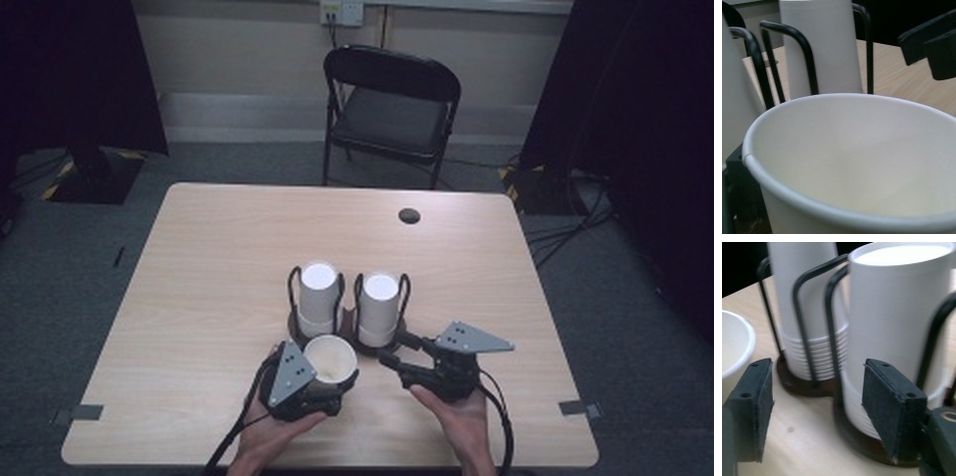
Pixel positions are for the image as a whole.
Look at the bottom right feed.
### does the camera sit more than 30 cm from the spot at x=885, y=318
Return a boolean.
False

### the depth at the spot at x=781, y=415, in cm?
22.8 cm.

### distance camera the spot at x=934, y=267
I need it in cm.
11.8 cm.

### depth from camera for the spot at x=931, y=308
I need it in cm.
12.8 cm.

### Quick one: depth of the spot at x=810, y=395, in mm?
243 mm.

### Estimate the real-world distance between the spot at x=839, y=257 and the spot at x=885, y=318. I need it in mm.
81 mm.

